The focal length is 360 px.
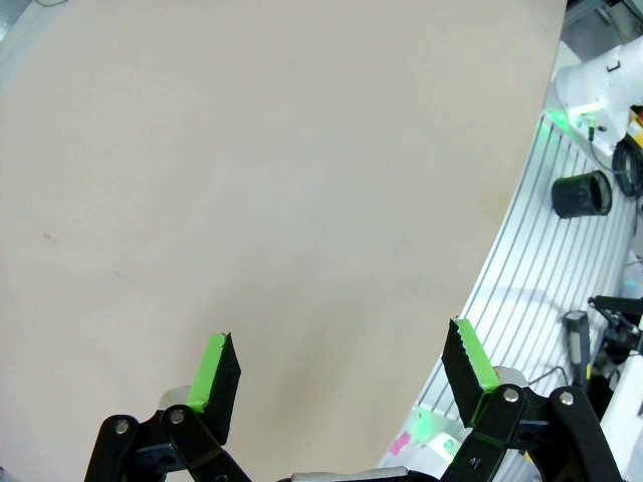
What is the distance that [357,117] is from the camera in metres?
0.373

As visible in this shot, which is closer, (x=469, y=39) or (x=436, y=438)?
(x=469, y=39)

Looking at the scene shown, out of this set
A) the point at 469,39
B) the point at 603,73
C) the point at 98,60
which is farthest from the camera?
the point at 603,73

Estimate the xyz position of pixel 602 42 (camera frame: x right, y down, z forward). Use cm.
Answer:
(171.8, -124.5, 147.7)

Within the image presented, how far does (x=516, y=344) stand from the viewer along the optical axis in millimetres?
575

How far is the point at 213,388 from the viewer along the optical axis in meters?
0.108

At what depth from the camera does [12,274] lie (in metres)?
0.294

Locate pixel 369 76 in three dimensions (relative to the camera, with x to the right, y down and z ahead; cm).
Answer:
(5.4, -19.0, 37.7)

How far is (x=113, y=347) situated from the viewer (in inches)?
12.52

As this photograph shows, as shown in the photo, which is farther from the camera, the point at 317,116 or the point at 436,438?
the point at 436,438

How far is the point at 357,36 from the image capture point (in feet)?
1.231

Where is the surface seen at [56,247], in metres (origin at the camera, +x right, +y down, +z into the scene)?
(-0.273, 0.001, 0.307)

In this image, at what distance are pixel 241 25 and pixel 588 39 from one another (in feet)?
7.259

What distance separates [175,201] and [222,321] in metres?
0.126

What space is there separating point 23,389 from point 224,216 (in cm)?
31.6

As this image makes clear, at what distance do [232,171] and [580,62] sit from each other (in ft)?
2.684

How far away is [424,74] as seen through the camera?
39.1 centimetres

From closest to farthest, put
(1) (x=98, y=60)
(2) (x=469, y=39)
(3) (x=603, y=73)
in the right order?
(1) (x=98, y=60), (2) (x=469, y=39), (3) (x=603, y=73)

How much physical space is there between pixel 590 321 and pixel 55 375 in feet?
3.032

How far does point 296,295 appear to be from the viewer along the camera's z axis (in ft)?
1.170

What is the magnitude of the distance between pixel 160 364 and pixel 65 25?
0.417 meters

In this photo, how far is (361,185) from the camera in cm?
37.2
